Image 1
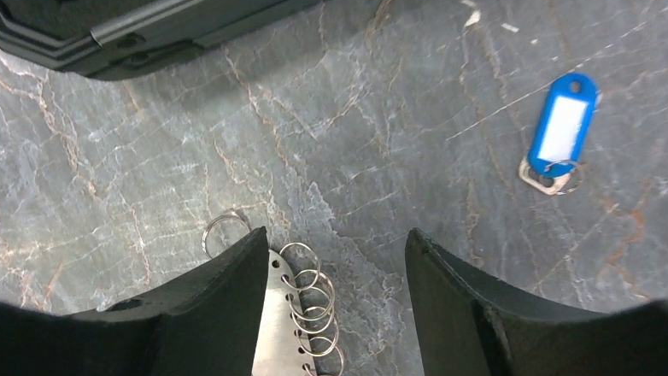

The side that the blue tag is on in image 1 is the right.
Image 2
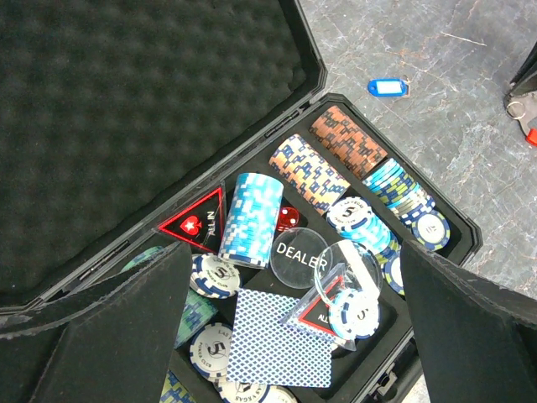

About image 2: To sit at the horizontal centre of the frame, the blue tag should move left.
